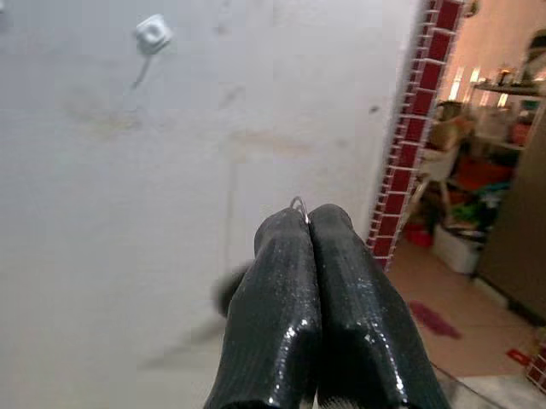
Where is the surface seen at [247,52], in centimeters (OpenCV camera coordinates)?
(-4.1, -23.7, 55.0)

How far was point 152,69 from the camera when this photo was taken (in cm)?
52.9

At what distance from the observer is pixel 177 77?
0.541 metres

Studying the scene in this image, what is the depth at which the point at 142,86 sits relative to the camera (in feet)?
1.755

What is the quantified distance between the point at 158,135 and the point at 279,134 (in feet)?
0.672

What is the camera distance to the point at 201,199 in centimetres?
62.5

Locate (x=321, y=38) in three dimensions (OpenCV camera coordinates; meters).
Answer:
(0.079, -0.266, 0.565)

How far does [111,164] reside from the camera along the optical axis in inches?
22.39

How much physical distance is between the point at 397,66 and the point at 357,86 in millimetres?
78

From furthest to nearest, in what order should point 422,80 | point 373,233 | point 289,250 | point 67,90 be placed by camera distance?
point 373,233 > point 422,80 > point 67,90 > point 289,250

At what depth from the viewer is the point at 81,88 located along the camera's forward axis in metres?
0.518

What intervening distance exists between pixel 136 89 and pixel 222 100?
0.134 m

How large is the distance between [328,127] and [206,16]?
26.7 centimetres

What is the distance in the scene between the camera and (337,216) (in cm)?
8.7

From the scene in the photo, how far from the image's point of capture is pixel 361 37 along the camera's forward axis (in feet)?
1.891

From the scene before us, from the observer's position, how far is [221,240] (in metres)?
0.661

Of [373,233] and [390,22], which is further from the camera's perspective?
[373,233]

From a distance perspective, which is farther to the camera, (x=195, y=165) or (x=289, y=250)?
(x=195, y=165)

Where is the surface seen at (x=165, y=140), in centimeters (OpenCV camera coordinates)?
(-17.9, -10.1, 57.3)

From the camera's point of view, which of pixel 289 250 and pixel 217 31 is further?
pixel 217 31

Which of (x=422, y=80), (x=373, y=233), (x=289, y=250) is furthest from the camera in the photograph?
(x=373, y=233)

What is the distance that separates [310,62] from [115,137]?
34.2cm

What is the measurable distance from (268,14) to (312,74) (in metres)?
0.117
